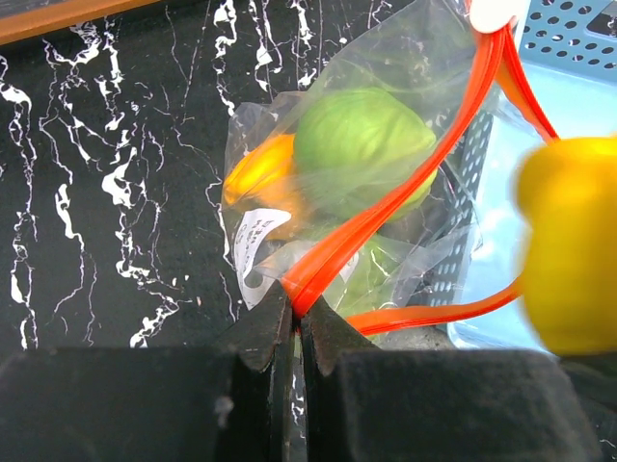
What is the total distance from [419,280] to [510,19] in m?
0.234

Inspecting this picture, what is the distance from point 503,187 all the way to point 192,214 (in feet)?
0.951

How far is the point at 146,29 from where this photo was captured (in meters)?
0.371

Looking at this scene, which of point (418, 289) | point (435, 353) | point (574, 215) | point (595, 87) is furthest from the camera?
point (595, 87)

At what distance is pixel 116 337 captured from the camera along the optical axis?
0.337 metres

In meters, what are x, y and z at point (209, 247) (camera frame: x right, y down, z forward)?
(-0.084, 0.013, 0.346)

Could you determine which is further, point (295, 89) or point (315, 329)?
point (295, 89)

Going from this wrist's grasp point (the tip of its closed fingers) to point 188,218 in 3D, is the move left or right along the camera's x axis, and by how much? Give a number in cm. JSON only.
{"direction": "left", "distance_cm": 10.3}

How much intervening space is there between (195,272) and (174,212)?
0.060m

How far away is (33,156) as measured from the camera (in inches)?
14.02

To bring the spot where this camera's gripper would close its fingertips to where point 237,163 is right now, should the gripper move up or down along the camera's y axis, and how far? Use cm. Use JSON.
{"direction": "up", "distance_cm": 8.4}

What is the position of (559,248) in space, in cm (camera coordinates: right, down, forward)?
(6.0, 0.4, 8.7)

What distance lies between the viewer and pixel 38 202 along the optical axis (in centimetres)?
35.1

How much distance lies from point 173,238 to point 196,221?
0.026 m

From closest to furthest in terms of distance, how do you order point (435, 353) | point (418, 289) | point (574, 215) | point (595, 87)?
point (435, 353) → point (574, 215) → point (418, 289) → point (595, 87)

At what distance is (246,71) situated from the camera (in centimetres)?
36.6

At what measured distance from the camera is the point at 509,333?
33.3 cm

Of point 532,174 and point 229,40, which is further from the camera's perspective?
point 229,40

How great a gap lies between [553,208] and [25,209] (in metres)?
0.413

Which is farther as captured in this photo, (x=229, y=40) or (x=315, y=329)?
(x=229, y=40)

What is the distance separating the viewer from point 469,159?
319 mm

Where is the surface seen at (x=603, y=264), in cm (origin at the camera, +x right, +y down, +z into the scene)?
(6.6, 0.7, 8.1)

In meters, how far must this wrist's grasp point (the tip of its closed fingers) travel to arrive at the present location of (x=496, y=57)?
0.107

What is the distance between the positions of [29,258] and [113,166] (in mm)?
114

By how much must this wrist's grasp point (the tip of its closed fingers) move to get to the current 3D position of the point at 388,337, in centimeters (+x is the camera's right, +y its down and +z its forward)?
(8.0, 7.4, 18.7)

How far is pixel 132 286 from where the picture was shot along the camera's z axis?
342mm

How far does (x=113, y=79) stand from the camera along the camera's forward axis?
36.5 cm
